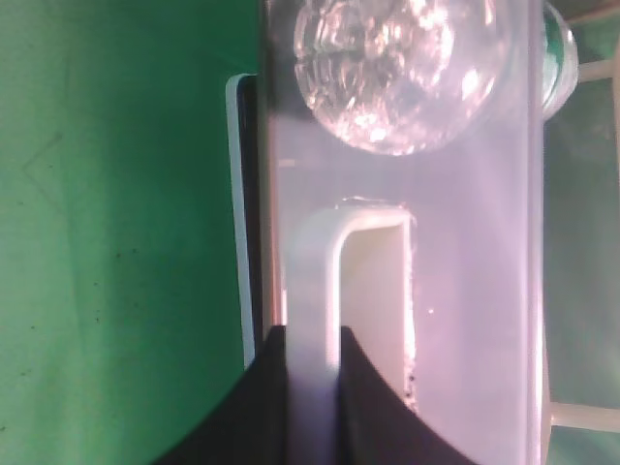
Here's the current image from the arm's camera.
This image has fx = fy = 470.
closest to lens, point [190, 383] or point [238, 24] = Point [190, 383]
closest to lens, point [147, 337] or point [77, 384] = Point [77, 384]
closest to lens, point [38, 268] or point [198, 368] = Point [38, 268]
